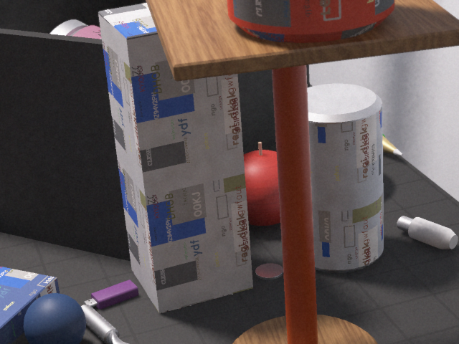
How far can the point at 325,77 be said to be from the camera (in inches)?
72.25

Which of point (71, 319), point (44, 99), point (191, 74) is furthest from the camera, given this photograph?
point (44, 99)

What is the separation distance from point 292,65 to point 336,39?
2.4 centimetres

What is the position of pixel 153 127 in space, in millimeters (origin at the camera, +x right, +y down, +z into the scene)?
(-48, -28, 647)

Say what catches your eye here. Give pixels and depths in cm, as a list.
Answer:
- can [346,176]: 69.8 cm
- box [176,168]: 66.4 cm

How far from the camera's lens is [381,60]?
63.10 inches

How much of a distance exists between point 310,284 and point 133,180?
150mm

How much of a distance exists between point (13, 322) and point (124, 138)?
0.456ft

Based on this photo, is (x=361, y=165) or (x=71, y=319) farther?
(x=361, y=165)

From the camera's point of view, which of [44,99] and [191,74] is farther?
[44,99]

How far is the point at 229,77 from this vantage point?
65.4cm

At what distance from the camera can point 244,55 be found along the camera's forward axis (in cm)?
46.0

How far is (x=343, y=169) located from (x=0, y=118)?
265 mm

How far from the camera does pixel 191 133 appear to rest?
0.66 metres

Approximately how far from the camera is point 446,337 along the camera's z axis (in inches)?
25.76

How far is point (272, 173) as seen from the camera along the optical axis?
2.546 feet

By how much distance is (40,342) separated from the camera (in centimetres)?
64.8

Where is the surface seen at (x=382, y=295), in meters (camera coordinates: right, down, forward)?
(0.104, 0.084, 0.704)
